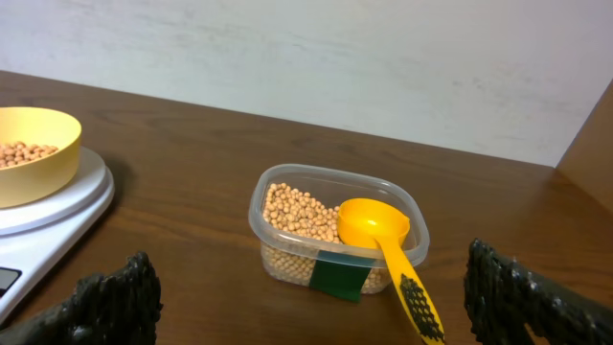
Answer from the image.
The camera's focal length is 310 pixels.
What's the z-distance of the dark green label seen at x=341, y=278 from the camera? -> 26.6 centimetres
What's the z-distance of pixel x=340, y=309 from the camera? -> 27.6 centimetres
What's the z-distance of pixel x=531, y=204 from the camera? -> 50.6 centimetres
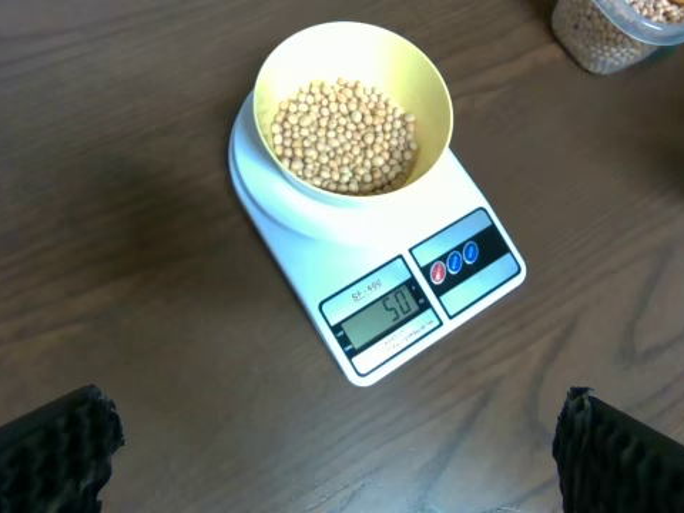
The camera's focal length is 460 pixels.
What's the z-distance of the scale seen at x=308, y=264 from the camera? -> 30.4 centimetres
What's the z-distance of pixel x=332, y=160 from the camera? -> 29.9 centimetres
What's the z-distance of pixel x=4, y=80 from the camera? -> 33.9 centimetres
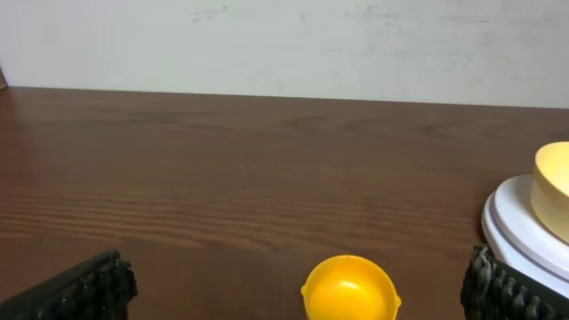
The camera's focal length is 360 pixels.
What's the z-distance of the pale wall seen at x=387, y=19 from the camera? -> 53.0 centimetres
What's the z-distance of pixel x=240, y=238 from the camera? -> 33.0 centimetres
What's the z-distance of pixel x=143, y=229 from the camera? -> 34.0 centimetres
